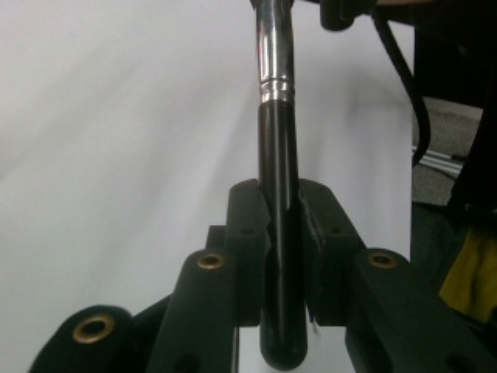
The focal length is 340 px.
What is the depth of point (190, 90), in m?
0.314
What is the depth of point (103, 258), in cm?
20.0
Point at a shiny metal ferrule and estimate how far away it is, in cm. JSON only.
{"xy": [275, 89], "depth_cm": 9.6}
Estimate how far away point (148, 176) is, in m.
0.244
